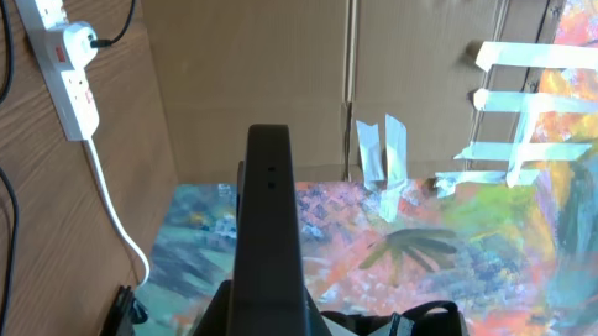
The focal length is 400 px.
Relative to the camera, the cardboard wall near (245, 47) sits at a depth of 87.2 centimetres.
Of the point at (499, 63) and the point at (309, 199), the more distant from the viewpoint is the point at (309, 199).
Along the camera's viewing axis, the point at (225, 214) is 115.0 centimetres out.
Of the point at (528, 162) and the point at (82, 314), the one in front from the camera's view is the point at (82, 314).
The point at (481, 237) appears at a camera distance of 120.9 centimetres.
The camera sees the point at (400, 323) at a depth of 27.8 centimetres.
